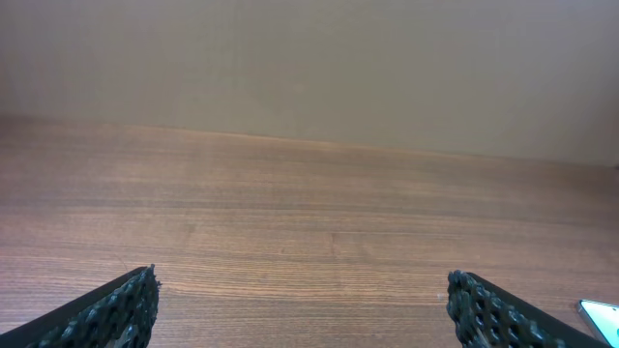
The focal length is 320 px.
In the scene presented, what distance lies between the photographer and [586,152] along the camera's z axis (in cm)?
69.8

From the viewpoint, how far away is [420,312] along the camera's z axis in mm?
300

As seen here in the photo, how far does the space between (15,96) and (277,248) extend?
57.8cm

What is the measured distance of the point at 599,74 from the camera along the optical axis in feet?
1.994

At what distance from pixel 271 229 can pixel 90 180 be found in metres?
0.264

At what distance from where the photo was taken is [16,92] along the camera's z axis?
55.5 cm

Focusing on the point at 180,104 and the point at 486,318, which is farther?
the point at 180,104

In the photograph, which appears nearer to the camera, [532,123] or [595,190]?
[595,190]

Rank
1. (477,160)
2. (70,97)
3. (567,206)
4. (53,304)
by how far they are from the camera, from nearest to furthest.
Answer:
(53,304)
(567,206)
(70,97)
(477,160)

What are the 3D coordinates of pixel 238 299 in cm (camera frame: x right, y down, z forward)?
(-6.6, 11.4, 28.8)

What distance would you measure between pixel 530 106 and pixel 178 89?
69.3cm

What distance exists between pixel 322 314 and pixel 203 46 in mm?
472

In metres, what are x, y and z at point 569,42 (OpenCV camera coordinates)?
(0.478, -0.246, 0.572)

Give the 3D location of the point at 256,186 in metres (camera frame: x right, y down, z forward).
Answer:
(-0.079, 0.016, 0.465)

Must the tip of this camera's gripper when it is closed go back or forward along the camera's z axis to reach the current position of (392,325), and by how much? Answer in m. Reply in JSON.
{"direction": "forward", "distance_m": 0.189}

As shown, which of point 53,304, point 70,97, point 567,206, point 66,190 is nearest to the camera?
point 53,304

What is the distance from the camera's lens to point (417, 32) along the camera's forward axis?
0.547 meters

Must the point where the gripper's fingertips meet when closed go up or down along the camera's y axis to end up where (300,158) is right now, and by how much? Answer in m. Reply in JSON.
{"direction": "up", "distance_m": 0.065}

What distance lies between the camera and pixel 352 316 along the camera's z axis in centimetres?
28.8

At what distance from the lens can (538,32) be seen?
0.560 meters

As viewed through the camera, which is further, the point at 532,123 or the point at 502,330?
the point at 532,123

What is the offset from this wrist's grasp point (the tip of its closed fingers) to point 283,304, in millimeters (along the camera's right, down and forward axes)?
(-23, 86, 195)

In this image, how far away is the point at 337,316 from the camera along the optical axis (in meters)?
0.286

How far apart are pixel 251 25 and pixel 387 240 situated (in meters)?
0.408

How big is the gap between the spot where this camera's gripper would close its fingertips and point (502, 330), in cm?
5.1

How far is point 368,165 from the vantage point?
569 mm

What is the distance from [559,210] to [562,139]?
0.836 ft
